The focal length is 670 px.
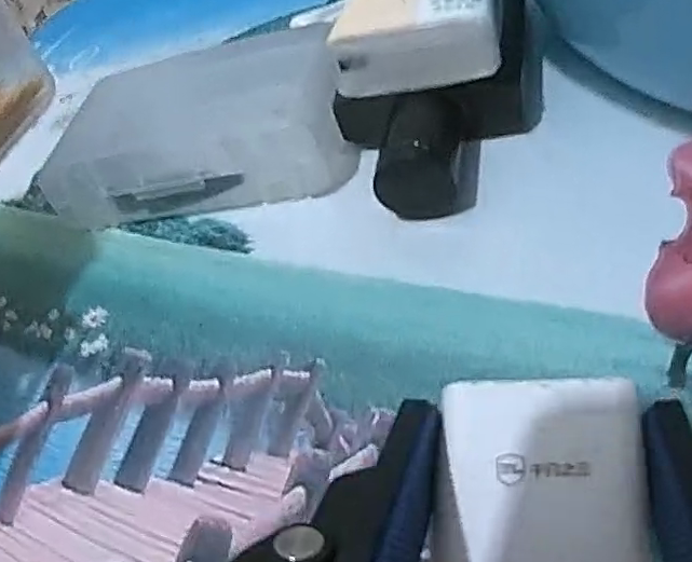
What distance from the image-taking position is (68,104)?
325mm

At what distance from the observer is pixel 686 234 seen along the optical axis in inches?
6.07

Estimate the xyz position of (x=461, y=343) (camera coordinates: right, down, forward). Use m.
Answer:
(0.028, 0.015, 0.158)

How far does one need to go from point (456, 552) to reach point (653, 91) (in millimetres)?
140

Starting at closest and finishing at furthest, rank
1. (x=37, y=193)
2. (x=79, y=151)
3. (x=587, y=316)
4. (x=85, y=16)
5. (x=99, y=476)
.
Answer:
(x=587, y=316)
(x=99, y=476)
(x=79, y=151)
(x=37, y=193)
(x=85, y=16)

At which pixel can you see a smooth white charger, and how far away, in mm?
[540,499], 102 mm

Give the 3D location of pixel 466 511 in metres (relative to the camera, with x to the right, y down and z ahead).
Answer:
(0.019, 0.039, 0.106)

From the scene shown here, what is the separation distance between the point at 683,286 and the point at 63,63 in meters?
0.37

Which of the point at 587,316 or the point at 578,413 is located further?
the point at 587,316

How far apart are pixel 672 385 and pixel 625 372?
1.1 centimetres

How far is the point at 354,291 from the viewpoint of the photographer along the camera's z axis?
0.591 ft

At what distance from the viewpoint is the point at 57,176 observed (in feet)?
0.73

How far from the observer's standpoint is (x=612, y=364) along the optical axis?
14.1 centimetres

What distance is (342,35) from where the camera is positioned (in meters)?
0.18

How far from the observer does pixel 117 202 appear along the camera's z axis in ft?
0.74

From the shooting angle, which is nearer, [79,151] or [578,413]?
[578,413]

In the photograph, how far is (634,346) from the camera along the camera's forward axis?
5.57 inches

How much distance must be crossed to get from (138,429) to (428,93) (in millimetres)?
126
